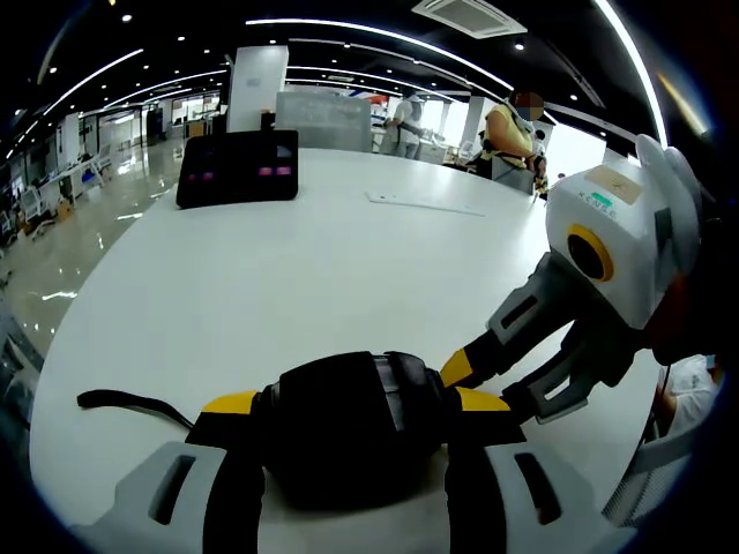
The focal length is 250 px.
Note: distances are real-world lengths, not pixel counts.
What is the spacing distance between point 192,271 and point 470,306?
32.3 centimetres

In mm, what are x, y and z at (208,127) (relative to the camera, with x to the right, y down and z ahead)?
(-3389, -3373, 3726)

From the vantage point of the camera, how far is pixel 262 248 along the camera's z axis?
286 millimetres

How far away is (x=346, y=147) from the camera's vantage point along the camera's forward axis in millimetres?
1024

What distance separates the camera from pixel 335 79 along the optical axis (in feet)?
16.027

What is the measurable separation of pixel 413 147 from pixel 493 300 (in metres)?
2.862

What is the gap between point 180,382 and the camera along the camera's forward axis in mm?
132

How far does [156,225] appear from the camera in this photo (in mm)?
292

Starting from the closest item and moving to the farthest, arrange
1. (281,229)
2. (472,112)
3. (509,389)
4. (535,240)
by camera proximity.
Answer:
(509,389) < (281,229) < (535,240) < (472,112)

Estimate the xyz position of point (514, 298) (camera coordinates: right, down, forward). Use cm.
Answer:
(9.7, 1.0, 13.6)

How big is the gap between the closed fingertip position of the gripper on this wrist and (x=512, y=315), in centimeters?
9.8

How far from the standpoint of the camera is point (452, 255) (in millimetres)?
350

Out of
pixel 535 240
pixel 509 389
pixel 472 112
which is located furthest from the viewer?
pixel 472 112

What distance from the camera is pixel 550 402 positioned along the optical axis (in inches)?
3.50

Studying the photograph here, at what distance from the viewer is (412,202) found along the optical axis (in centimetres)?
50.9

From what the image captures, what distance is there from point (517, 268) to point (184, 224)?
56.1 centimetres

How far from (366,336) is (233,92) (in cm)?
546.2

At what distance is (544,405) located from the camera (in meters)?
0.090

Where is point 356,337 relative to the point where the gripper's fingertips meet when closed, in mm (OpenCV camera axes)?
(-10, -10, 93)

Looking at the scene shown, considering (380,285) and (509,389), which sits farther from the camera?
(380,285)

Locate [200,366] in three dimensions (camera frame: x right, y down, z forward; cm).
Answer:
(-12.5, 6.5, 14.9)

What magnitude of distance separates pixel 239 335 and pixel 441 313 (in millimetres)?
198

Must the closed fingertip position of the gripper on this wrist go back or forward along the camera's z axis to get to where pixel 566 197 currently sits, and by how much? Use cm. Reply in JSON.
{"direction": "back", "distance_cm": 4.2}

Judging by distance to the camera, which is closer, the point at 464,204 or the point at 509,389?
the point at 509,389

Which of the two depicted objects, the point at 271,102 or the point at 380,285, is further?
the point at 271,102

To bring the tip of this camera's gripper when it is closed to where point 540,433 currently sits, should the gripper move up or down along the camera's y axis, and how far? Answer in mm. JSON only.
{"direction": "down", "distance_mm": 76}

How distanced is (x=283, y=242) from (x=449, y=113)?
7.104m
